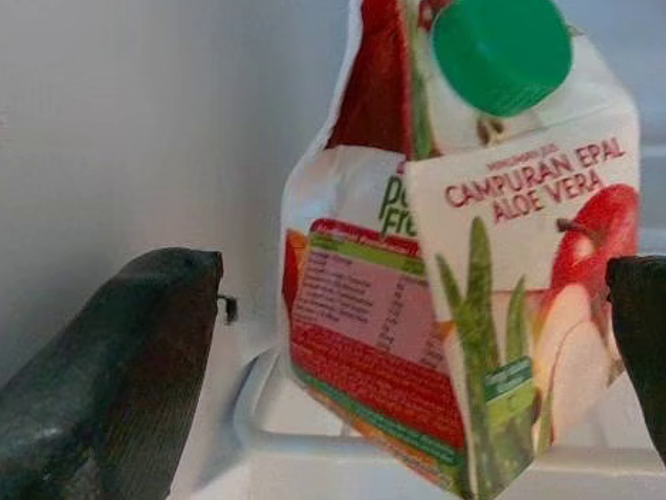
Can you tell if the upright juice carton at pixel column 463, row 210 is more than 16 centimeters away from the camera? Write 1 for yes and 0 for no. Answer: 0
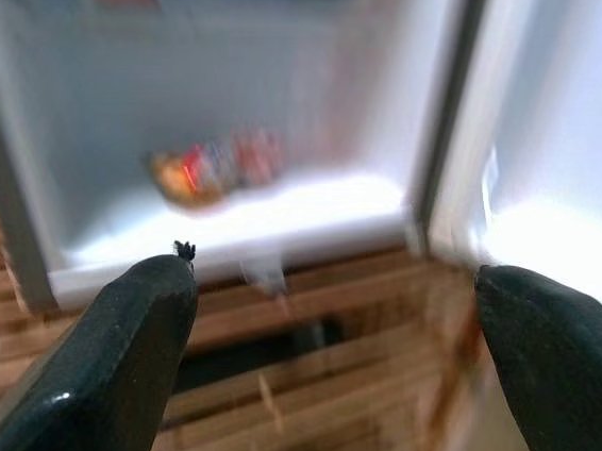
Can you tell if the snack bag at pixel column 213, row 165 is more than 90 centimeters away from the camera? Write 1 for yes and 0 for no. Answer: 0
